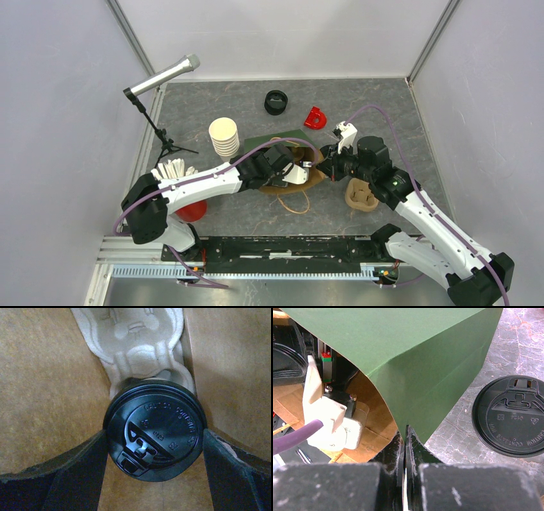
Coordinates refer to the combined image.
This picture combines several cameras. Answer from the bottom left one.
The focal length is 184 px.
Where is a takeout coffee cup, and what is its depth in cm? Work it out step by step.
Position in the image: (155, 428)
Edges: (146, 481), (161, 380)
Size in the image = √((161 − 146)² + (481 − 380)²) = 102 px
Physical size ≈ 7.9 cm
Distance from the camera = focal length × physical size ÷ size in the image = 184 × 7.9 ÷ 102 = 14.3 cm
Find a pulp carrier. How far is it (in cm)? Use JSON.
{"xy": [139, 337], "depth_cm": 19.7}
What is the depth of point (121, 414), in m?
0.14
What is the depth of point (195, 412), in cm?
13.9
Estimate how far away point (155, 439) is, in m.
0.14
